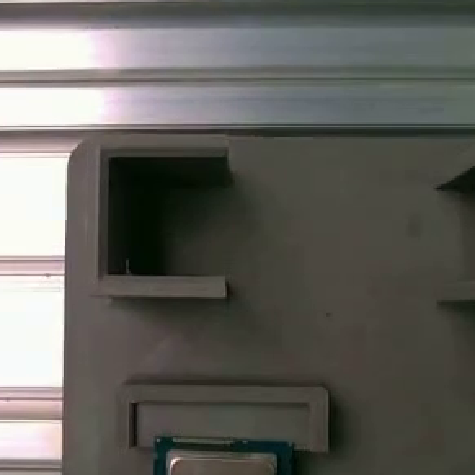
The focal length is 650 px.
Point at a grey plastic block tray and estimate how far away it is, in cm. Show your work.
Pixel: (291, 415)
Endpoints: (121, 415), (326, 419)
Apparent span = sqrt((326 - 121)^2 + (419 - 415)^2) = 205 px
Real span ≈ 5.6 cm
Distance = focal length * real span / apparent span = 650 * 5.6 / 205 = 17.8 cm
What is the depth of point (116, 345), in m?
0.188
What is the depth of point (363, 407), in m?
0.186
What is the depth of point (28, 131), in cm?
19.9
